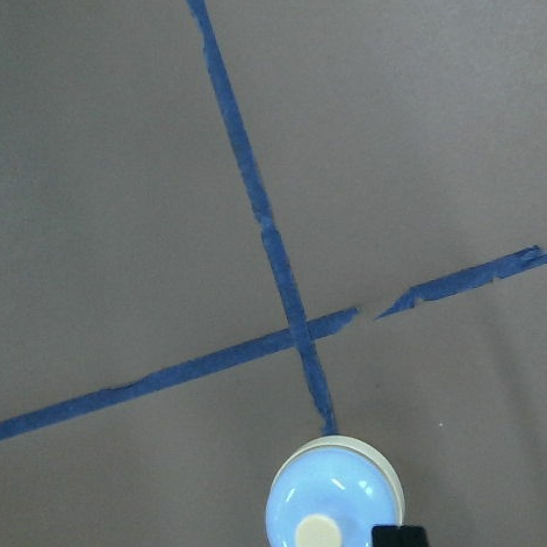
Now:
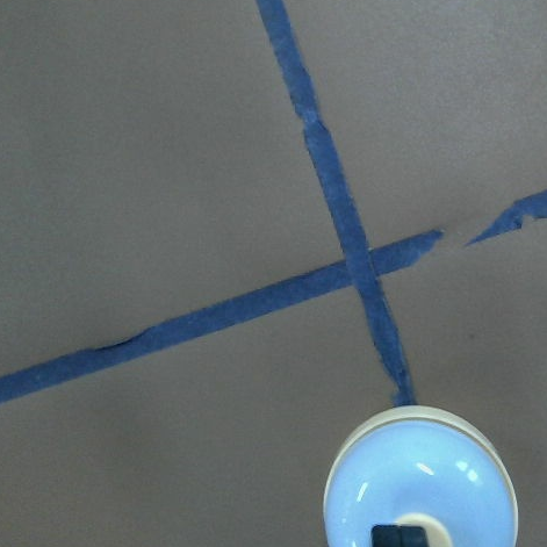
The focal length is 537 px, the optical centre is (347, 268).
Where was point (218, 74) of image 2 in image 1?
[201, 189]
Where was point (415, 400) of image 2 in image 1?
[336, 430]
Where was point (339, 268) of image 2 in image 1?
[285, 334]
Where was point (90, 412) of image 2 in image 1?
[107, 435]
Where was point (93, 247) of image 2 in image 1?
[110, 315]
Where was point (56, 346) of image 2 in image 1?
[83, 386]
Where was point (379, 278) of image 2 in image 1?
[313, 341]
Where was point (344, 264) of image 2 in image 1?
[289, 331]
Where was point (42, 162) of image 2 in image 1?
[74, 250]
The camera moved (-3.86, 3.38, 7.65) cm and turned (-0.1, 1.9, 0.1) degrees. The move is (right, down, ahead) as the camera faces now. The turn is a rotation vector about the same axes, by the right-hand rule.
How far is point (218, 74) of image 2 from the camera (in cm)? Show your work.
Same point in image 1: (201, 189)
Lens distortion: small
With the camera's turn undone = (201, 189) rotated by (0.1, -1.9, -0.1) degrees = (182, 188)
Disparity in y = 188 - 74 = 114 px
Pixels from centre = 188 - 268 = -80 px
Depth = (focal length * move down - pixels from centre * move ahead) / disparity = (537 * 3.38 - (-80) * 7.65) / 114 = (1815.06 - (-612)) / 114 = 2427.06 / 114 = 21.3 cm
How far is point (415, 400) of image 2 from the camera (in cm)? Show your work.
Same point in image 1: (336, 430)
Lens distortion: small
With the camera's turn undone = (336, 430) rotated by (0.1, -1.9, -0.1) degrees = (318, 429)
Disparity in x = 318 - 415 = -97 px
Pixels from centre = 318 - 347 = -29 px
Depth = (focal length * move right - pixels from centre * move ahead) / disparity = (537 * (-3.86) - (-29) * 7.65) / (-97) = (-2072.82 - (-221.85)) / (-97) = -1850.97 / (-97) = 19.1 cm
